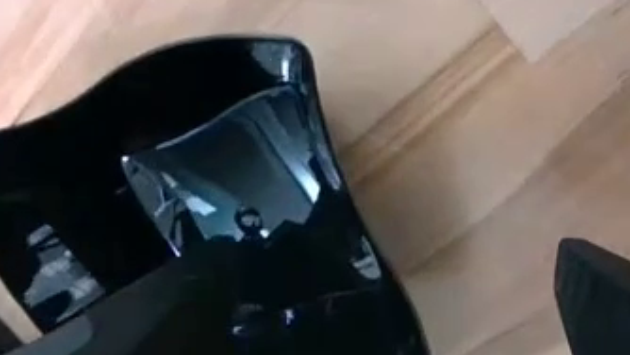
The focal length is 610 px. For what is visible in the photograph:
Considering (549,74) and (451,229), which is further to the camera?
(451,229)

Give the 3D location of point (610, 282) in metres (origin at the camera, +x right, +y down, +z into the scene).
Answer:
(0.043, 0.015, 0.086)

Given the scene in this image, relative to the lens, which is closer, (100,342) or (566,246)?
(100,342)

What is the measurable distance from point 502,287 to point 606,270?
0.052 m

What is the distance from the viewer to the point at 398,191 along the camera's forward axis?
13.9 centimetres

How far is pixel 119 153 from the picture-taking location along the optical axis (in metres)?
0.126

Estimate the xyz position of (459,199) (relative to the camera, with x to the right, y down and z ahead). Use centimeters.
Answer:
(3.2, 0.5, 13.5)

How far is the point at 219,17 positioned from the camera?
13.7 cm

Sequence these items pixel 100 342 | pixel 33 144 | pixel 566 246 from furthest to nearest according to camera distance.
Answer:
1. pixel 33 144
2. pixel 566 246
3. pixel 100 342

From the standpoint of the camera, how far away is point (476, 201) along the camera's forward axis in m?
0.134

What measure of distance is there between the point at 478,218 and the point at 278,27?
6.1 cm

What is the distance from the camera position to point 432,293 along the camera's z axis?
14.6cm

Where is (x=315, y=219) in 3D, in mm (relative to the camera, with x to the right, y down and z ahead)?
(0, 8, 121)

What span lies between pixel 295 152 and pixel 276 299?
3.4 cm

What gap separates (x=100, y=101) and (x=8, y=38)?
6.0 cm

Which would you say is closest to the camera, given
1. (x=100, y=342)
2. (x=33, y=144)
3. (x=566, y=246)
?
(x=100, y=342)

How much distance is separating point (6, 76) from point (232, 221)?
8.1 centimetres

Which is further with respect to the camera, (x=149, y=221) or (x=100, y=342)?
(x=149, y=221)

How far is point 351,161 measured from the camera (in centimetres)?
14.0

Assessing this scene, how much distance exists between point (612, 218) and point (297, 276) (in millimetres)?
67

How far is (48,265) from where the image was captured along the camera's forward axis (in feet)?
0.439

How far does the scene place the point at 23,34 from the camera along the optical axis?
155 mm

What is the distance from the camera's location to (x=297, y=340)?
13.1 cm
